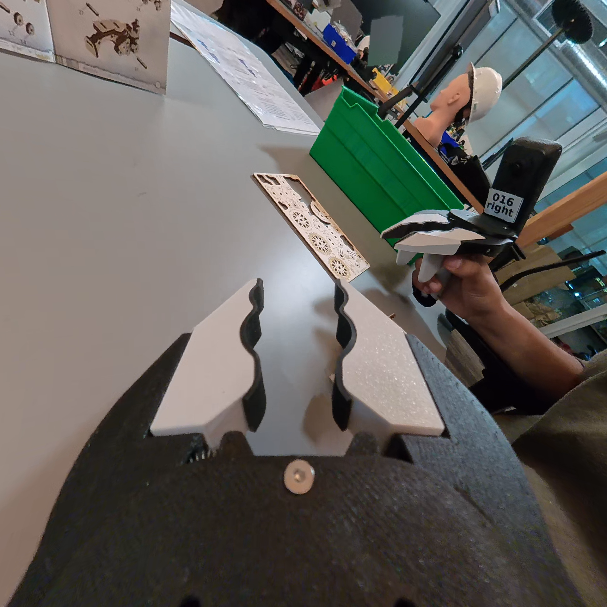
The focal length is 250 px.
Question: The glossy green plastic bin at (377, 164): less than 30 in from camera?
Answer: yes

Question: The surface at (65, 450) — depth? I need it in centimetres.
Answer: 10 cm

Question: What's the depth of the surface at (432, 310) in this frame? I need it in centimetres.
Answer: 41 cm

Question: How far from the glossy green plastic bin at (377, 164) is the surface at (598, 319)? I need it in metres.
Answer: 3.87 m

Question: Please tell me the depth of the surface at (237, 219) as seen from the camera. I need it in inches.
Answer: 9 in

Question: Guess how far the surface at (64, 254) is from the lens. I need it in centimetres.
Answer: 14 cm

